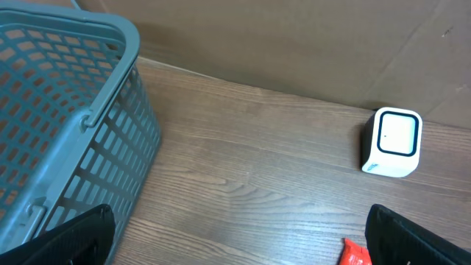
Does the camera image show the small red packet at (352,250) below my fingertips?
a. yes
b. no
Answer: a. yes
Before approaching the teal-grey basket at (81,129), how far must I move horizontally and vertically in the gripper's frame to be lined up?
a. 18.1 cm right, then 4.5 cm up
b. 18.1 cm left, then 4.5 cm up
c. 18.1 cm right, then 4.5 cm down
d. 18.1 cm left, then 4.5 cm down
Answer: d. 18.1 cm left, then 4.5 cm down
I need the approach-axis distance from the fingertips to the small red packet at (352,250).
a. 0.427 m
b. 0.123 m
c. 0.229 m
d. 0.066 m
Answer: c. 0.229 m
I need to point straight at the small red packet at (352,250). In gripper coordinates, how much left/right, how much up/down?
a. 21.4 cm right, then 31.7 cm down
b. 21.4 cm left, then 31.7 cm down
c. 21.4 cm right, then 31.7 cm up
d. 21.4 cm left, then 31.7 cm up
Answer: a. 21.4 cm right, then 31.7 cm down
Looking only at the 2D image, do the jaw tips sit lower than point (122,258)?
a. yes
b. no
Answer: b. no
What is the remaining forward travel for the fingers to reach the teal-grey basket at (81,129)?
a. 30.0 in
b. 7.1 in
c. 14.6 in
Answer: b. 7.1 in
